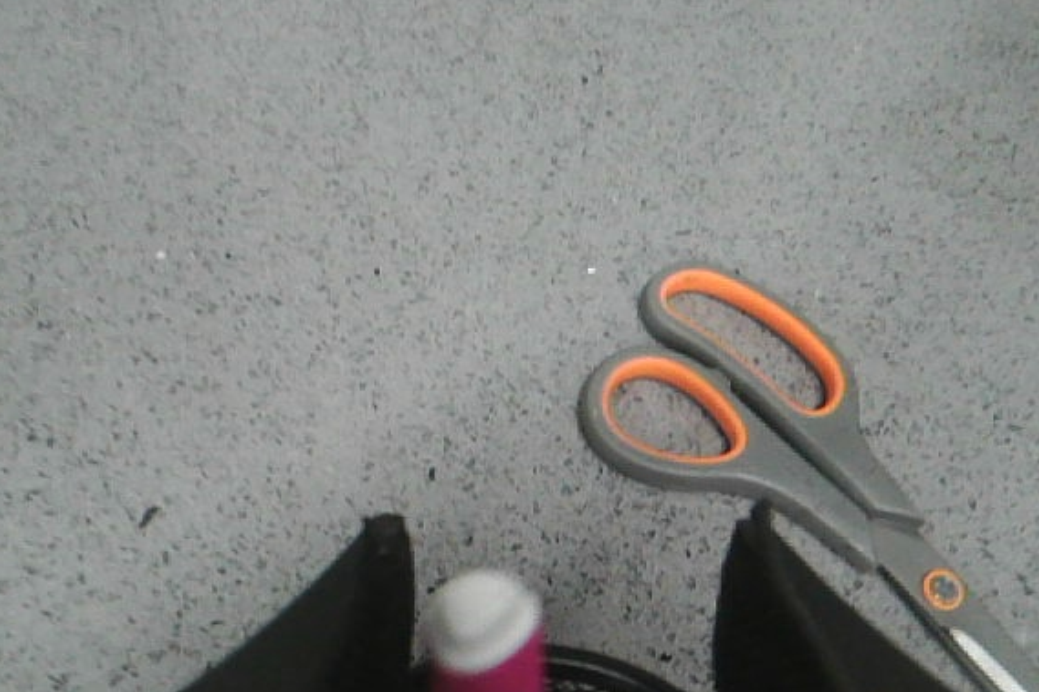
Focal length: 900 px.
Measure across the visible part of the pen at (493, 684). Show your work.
Real span ~ 1.7 cm
Opposite edges: (432, 689), (547, 681)
Span in the image = sqrt((547 - 432)**2 + (689 - 681)**2) = 115 px
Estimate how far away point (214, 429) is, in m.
0.26
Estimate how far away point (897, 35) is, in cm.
38.8
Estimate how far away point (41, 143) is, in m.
0.30
